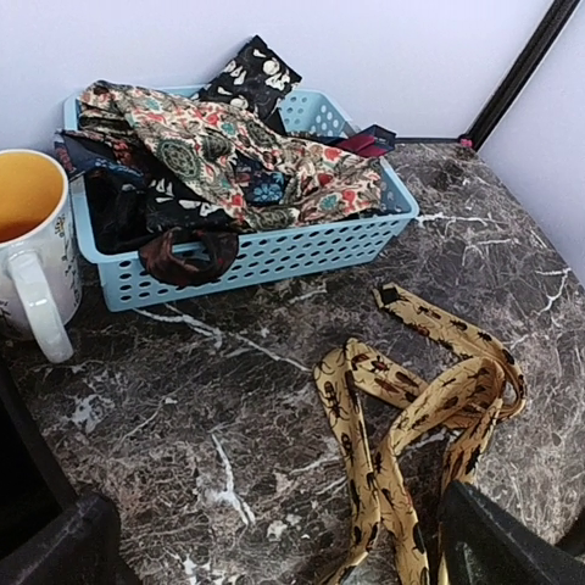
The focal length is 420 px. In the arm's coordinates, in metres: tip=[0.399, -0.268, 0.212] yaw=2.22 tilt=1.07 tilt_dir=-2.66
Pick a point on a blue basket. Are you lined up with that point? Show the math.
Blue basket: pixel (290, 252)
Going straight down, the gripper lands at: (195, 541)
Error right in the picture ≈ 0.055 m
Error up in the picture ≈ 0.219 m
Picture right, in the arm's axes = (cos(yaw), sin(yaw)) = (cos(2.22), sin(2.22)) = (-0.605, 0.797)
Picture up, in the arm's axes = (-sin(yaw), cos(yaw)) = (-0.797, -0.605)
Move = error right * picture right + error up * picture up = 0.055 * (-0.605, 0.797) + 0.219 * (-0.797, -0.605) = (-0.208, -0.089) m
Target = tip + move = (0.399, -0.268) + (-0.208, -0.089) = (0.191, -0.357) m
Distance to move = sqrt((-0.208)^2 + (-0.089)^2) = 0.226 m
Lined up (within 0.02 m)? 0.226 >= 0.02, so no
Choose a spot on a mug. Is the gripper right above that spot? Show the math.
Mug: pixel (4, 207)
Going straight down, the gripper lands at: (195, 541)
Error right in the picture ≈ -0.170 m
Error up in the picture ≈ 0.193 m
Picture right, in the arm's axes = (cos(yaw), sin(yaw)) = (cos(2.22), sin(2.22)) = (-0.605, 0.797)
Picture up, in the arm's axes = (-sin(yaw), cos(yaw)) = (-0.797, -0.605)
Move = error right * picture right + error up * picture up = -0.170 * (-0.605, 0.797) + 0.193 * (-0.797, -0.605) = (-0.051, -0.252) m
Target = tip + move = (0.399, -0.268) + (-0.051, -0.252) = (0.348, -0.520) m
Distance to move = sqrt((-0.051)^2 + (-0.252)^2) = 0.257 m
Lined up (within 0.02 m)? 0.257 >= 0.02, so no
